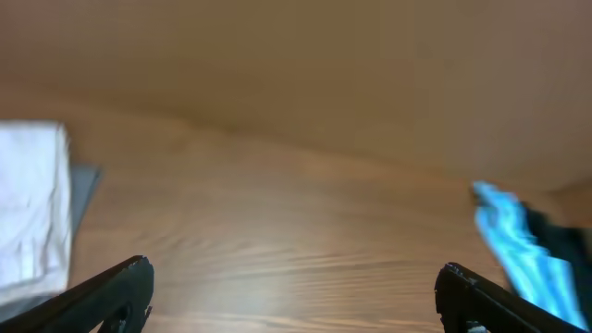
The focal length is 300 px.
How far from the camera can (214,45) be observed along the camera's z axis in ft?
1.556

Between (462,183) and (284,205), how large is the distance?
0.550 metres

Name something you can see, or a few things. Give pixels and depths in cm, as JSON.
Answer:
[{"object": "grey garment", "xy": [86, 186], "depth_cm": 49.3}]

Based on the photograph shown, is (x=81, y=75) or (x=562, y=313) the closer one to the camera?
(x=81, y=75)

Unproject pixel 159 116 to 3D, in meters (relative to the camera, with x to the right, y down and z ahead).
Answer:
(-0.289, -0.108, 0.629)

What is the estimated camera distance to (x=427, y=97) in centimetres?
57.8

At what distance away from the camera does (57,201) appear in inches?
17.36

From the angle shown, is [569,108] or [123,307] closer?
[123,307]

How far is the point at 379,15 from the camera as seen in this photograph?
42.7 centimetres

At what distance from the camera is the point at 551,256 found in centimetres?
75.3

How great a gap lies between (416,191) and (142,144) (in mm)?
650

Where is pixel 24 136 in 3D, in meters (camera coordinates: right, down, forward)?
(-0.420, -0.048, 0.459)

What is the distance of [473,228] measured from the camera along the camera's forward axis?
2.555 feet

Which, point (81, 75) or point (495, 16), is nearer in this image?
point (495, 16)

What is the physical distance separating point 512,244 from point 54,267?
0.954 m

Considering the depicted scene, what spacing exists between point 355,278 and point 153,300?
36.7cm

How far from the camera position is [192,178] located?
591 mm

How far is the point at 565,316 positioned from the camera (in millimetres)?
676
